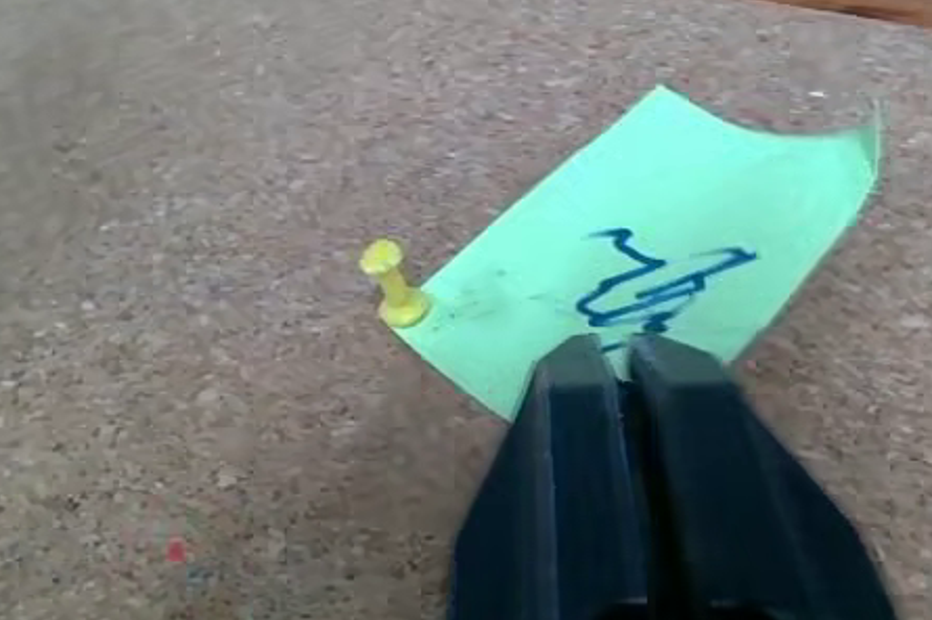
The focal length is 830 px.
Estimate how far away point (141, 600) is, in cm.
10.1
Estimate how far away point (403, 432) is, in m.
0.12
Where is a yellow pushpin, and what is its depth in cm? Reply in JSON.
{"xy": [403, 306], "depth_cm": 13.0}
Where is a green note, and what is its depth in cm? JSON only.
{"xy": [685, 223], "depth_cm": 14.3}
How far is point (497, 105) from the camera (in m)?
0.17
